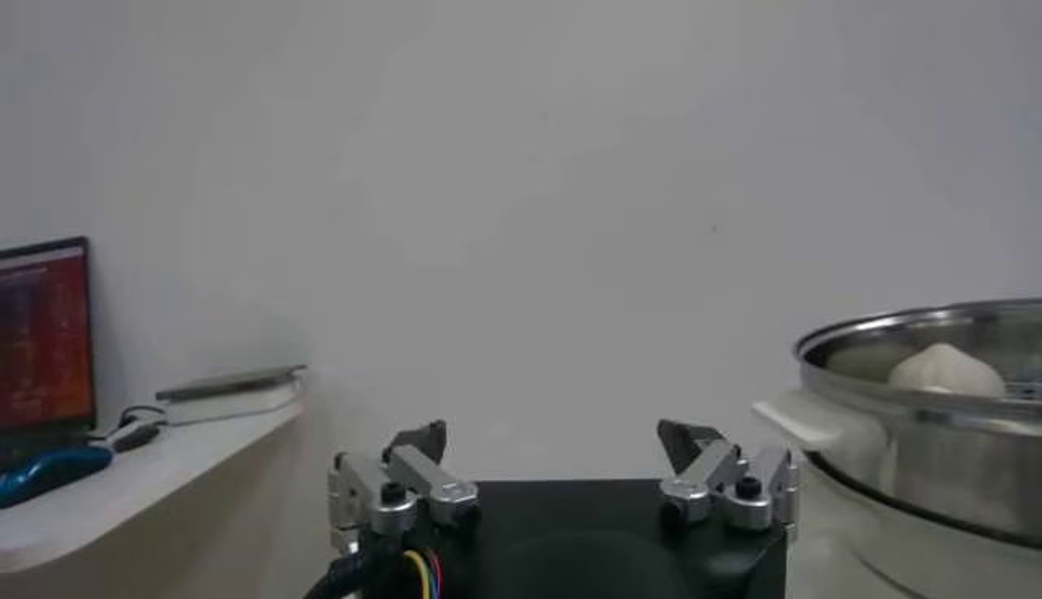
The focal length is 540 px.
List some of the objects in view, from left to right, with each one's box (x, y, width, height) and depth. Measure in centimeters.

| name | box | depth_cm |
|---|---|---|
| blue computer mouse | [0, 446, 112, 62] | 44.6 |
| laptop | [0, 238, 96, 234] | 67.7 |
| metal steamer pot | [754, 300, 288, 249] | 26.2 |
| white steamed bun | [889, 343, 116, 54] | 40.1 |

